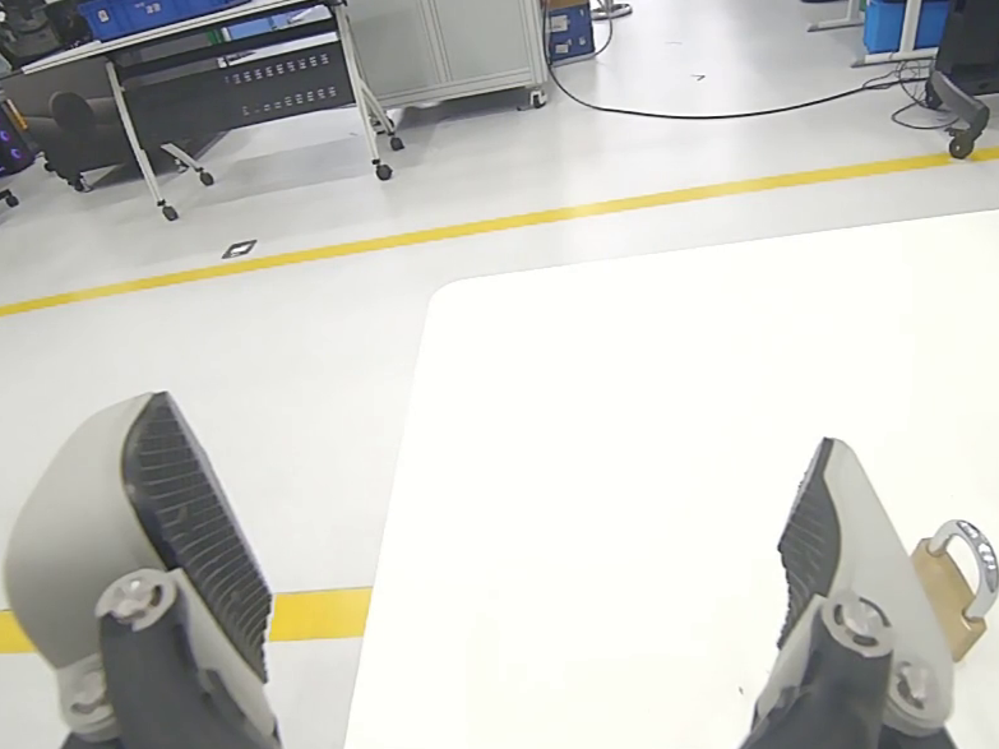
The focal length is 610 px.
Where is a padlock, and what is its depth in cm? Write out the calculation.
Pixel: (958, 605)
Endpoints: (939, 528), (984, 629)
Apparent size = sqrt((984 - 939)**2 + (629 - 528)**2) = 111 px
Real size ~ 4.4 cm
Distance from the camera = focal length * real size / apparent size = 610 * 4.4 / 111 = 24.2 cm
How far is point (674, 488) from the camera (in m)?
0.347
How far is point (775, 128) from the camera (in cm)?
237.4
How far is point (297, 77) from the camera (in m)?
2.626
